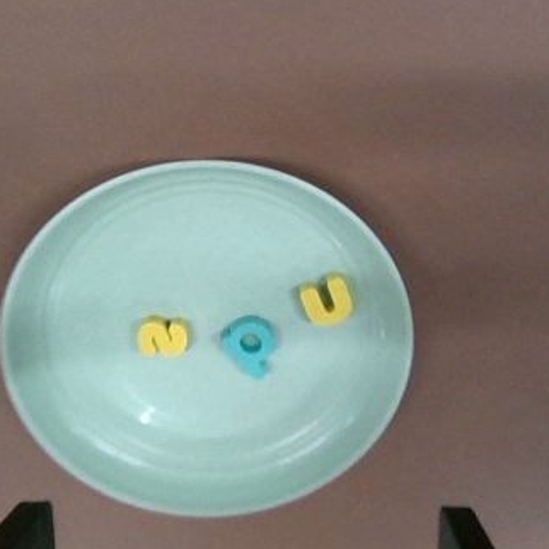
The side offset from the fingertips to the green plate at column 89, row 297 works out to 88 millimetres left.
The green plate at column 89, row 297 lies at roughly 322 millimetres from the camera.
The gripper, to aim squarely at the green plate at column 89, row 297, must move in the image up.
